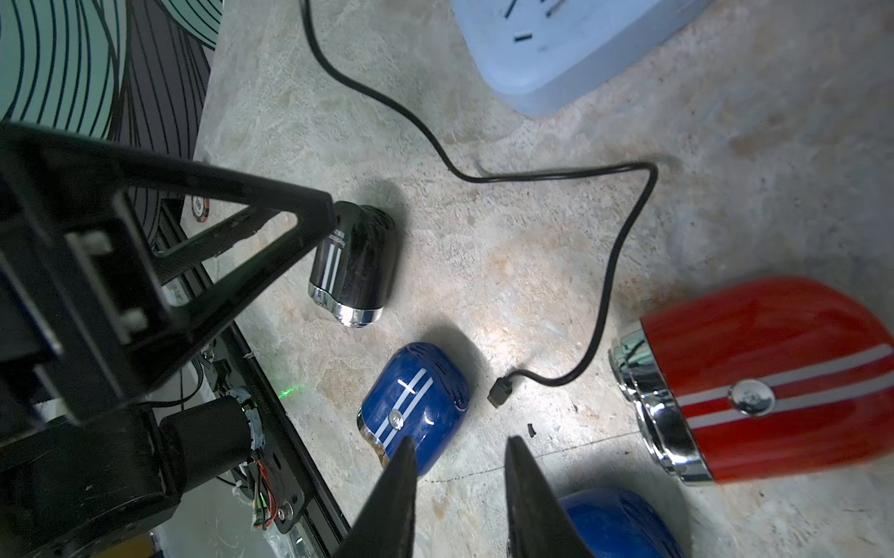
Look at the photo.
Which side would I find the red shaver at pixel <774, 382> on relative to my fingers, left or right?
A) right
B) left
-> A
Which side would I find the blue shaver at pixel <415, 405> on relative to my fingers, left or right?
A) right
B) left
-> B
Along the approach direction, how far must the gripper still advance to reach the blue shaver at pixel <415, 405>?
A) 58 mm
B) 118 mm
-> A
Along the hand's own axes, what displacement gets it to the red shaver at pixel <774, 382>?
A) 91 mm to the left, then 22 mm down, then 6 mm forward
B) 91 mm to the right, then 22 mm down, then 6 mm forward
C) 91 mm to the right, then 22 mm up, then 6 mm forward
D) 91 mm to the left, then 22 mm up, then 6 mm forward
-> C
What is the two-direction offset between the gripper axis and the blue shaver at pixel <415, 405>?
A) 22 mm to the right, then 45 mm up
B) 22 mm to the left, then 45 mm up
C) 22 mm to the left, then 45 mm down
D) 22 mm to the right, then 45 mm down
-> C
